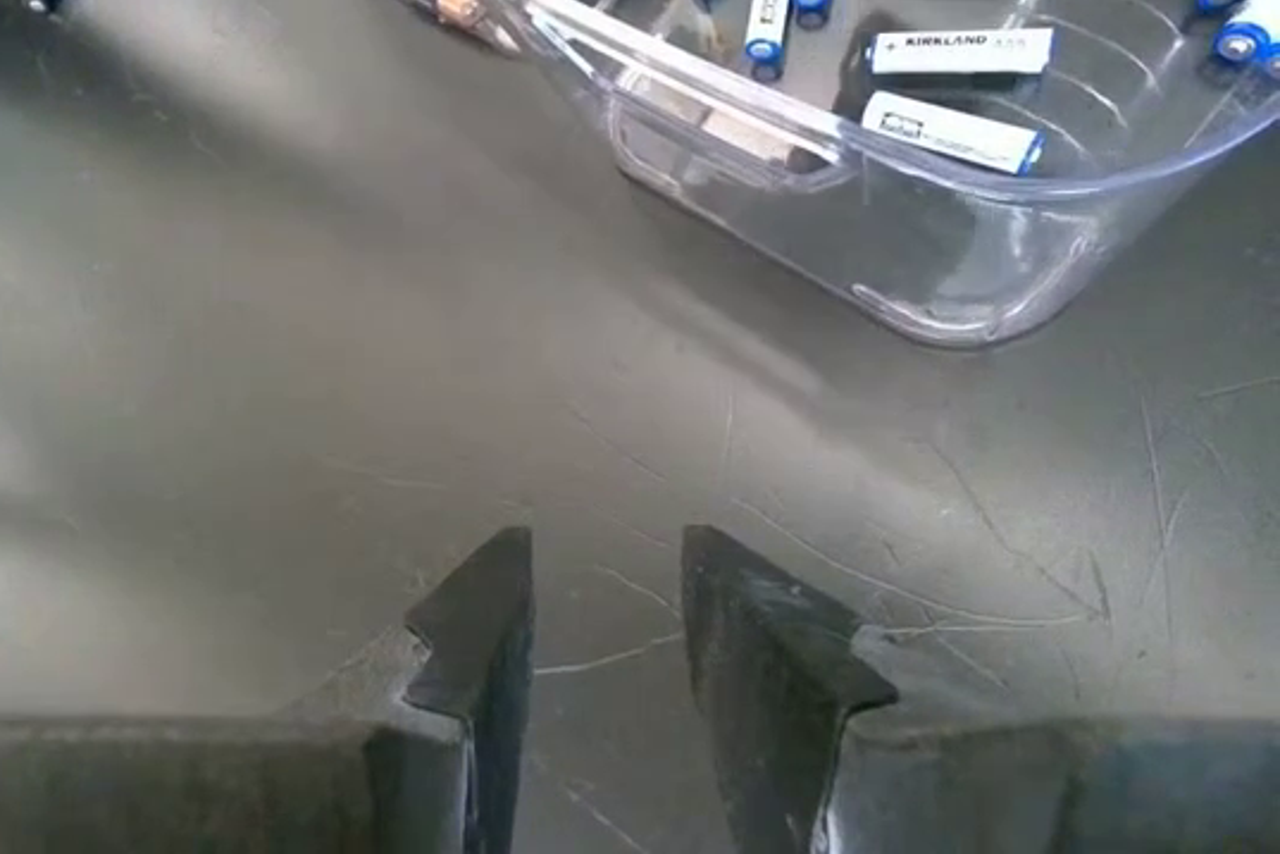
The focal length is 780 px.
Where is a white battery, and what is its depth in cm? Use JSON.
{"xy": [976, 139], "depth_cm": 20.0}
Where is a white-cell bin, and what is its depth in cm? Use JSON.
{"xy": [959, 246], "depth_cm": 20.4}
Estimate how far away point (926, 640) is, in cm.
19.2
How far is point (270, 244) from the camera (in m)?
0.308
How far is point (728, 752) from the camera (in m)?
0.087
